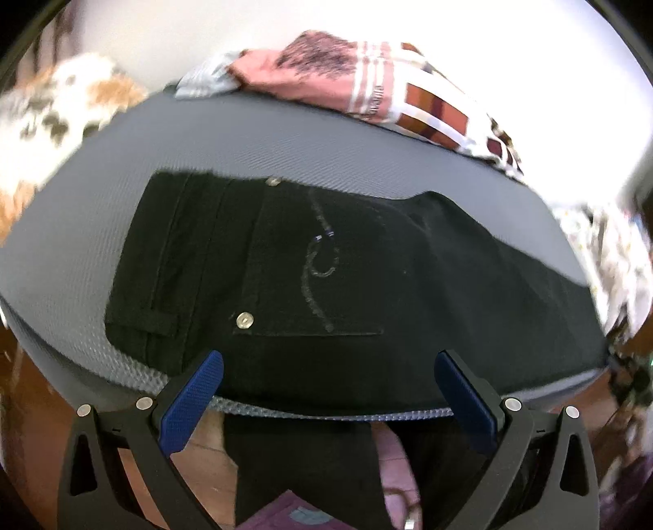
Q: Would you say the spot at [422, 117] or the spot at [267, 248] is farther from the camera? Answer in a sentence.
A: From the camera's viewpoint, the farther of the spot at [422, 117] and the spot at [267, 248] is the spot at [422, 117].
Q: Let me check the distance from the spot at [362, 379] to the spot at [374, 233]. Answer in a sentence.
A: Between the spot at [362, 379] and the spot at [374, 233], the distance is 11.9 cm.
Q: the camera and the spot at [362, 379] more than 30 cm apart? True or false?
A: false
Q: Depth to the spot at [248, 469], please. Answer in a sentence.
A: The spot at [248, 469] has a depth from the camera of 13.1 cm.
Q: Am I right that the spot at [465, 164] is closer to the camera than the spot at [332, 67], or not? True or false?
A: false
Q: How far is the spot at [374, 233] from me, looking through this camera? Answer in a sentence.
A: The spot at [374, 233] has a depth from the camera of 21.0 cm.
